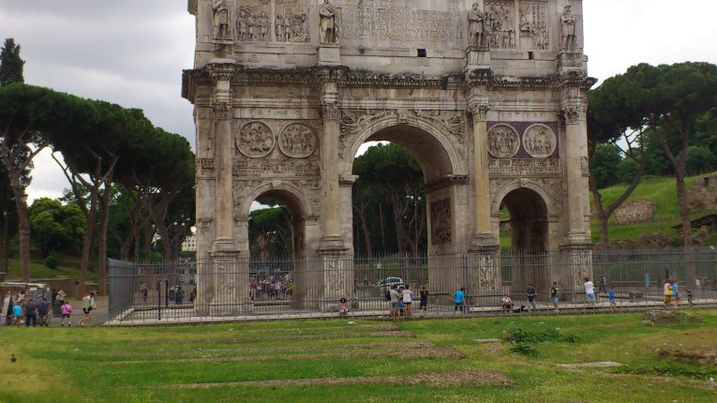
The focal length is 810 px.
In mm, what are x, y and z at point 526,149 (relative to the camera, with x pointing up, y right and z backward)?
(1922, 6194, -29710)

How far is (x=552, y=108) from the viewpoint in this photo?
2977cm

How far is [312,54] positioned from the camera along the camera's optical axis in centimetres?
2832

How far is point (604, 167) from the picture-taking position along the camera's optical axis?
3126 inches

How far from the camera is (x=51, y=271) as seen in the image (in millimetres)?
54533

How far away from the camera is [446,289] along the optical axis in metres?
29.2

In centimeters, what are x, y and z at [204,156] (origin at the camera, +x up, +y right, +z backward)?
(156, -528, -2779)

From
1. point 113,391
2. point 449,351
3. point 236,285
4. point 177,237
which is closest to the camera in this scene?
point 113,391

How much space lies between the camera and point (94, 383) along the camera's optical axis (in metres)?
11.8

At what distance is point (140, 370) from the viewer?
13312mm

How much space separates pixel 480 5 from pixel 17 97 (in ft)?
65.4

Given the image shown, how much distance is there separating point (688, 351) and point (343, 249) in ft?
49.7

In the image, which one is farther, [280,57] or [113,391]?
[280,57]

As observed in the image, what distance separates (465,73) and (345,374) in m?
18.4

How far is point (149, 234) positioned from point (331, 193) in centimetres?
2409

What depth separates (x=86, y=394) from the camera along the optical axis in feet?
35.3

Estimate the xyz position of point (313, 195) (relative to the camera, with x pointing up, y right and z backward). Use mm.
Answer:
(215, -1566, -28164)

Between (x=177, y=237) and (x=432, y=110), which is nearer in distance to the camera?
(x=432, y=110)

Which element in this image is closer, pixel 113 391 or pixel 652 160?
pixel 113 391

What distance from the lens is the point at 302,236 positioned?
28.8m

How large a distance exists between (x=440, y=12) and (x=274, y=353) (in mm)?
17733

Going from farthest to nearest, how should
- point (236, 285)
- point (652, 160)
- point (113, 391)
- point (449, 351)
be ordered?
point (652, 160), point (236, 285), point (449, 351), point (113, 391)

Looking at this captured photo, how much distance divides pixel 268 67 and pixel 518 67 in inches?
364
